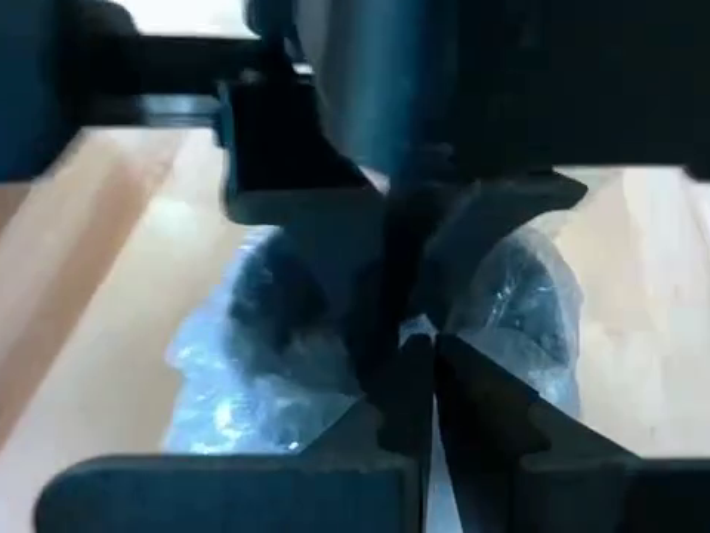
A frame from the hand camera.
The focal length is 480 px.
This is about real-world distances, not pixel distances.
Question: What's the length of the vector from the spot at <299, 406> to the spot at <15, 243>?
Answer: 21.5 cm.

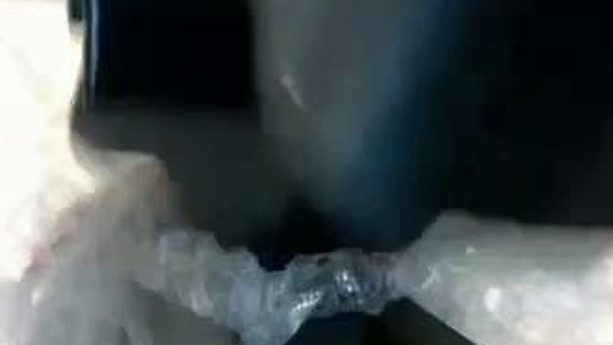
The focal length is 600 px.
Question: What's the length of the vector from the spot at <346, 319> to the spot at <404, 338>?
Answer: 1.0 cm.

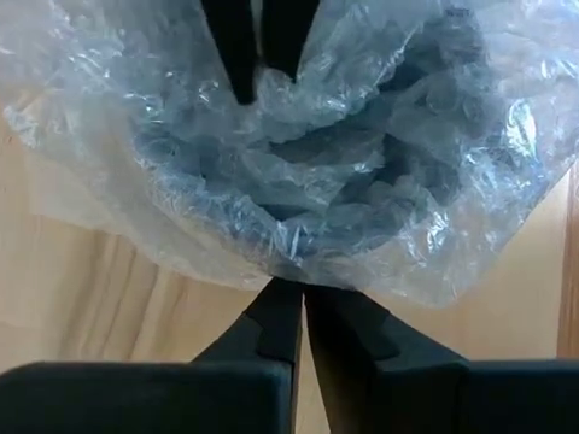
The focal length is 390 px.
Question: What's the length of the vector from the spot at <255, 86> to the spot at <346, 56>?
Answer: 2.7 cm.

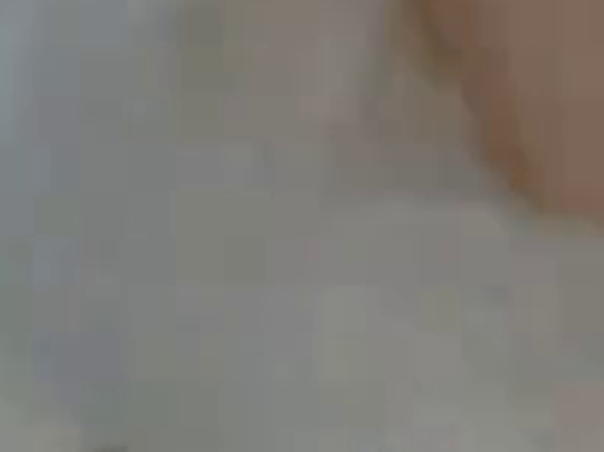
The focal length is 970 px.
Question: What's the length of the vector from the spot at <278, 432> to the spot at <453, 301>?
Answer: 4.5 cm.

